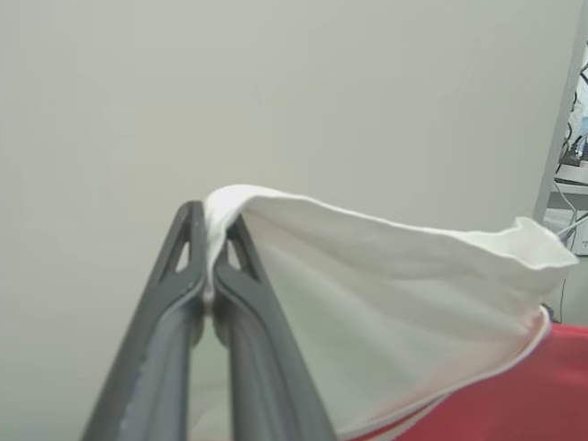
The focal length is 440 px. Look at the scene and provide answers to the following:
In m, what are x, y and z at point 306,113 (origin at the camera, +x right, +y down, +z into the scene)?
(0.018, -0.161, 0.674)

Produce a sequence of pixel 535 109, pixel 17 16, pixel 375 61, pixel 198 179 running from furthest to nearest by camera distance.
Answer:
pixel 535 109
pixel 375 61
pixel 198 179
pixel 17 16

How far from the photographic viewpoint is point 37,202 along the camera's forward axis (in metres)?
0.545

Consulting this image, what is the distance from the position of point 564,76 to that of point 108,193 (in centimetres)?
79.4

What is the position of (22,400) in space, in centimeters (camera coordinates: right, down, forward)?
(-40.3, 27.6, 60.9)

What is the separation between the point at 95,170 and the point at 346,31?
419mm

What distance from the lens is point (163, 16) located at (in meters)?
0.553

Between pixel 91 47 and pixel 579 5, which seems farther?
pixel 579 5

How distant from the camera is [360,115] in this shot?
2.333 ft

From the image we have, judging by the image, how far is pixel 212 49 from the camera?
591mm

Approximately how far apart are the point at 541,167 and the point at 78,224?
31.40 inches

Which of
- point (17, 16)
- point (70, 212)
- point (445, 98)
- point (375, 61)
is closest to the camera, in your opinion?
point (17, 16)

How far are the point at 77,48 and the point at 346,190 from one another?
45.4 cm

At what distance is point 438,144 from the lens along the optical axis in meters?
0.782

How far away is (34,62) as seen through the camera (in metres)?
0.500

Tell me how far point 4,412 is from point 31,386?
0.195 ft

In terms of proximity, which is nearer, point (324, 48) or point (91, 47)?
point (91, 47)

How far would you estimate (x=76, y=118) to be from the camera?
0.538 meters

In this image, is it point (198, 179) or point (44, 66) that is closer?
point (44, 66)

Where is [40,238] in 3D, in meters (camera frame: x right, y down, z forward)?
(-0.348, 0.027, 0.559)

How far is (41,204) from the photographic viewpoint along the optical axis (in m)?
0.549

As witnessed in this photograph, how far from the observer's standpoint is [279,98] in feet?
2.134

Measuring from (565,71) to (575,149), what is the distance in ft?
1.261
